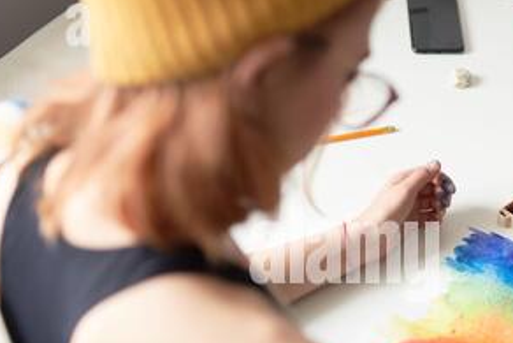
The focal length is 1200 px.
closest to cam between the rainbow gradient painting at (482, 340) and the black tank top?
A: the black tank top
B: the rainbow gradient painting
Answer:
A
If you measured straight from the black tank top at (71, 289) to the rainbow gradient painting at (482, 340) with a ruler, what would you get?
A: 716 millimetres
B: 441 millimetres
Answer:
B
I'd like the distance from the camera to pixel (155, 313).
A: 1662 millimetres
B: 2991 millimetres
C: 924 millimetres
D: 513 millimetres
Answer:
C
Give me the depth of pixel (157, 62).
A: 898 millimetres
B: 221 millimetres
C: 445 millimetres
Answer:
A
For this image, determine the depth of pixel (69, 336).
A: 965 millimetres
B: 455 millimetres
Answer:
A
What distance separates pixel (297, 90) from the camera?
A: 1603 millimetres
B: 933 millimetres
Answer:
B
